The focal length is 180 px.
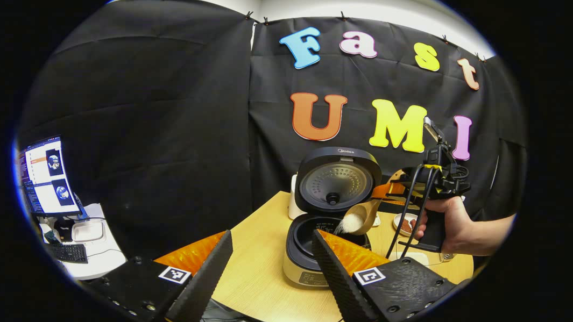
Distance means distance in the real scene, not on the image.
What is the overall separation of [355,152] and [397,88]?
0.731 m

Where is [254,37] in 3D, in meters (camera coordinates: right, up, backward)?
(-0.205, 0.955, -0.863)

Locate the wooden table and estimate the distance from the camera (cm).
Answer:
(259,277), 36.8 cm

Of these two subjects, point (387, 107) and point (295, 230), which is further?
point (387, 107)

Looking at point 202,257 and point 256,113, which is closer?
point 202,257

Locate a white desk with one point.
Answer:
(92, 250)

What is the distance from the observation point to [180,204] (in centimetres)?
71.4

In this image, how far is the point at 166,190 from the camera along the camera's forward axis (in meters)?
0.645

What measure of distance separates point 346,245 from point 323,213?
39.6cm

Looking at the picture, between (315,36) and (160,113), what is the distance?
984mm

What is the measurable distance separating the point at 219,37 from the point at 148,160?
0.802 meters

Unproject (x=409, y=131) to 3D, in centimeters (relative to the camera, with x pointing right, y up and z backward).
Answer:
(66.4, 17.6, -74.4)

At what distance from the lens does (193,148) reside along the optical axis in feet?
2.407

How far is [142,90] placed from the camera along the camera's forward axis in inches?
17.65

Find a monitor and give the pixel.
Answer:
(43, 177)

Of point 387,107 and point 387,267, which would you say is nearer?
point 387,267

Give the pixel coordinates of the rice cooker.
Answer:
[312, 263]

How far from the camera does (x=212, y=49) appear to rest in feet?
2.126

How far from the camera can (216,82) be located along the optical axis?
2.437 ft

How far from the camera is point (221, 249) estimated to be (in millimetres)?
108

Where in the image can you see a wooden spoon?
(363,216)

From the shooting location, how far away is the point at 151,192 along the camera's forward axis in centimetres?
58.3
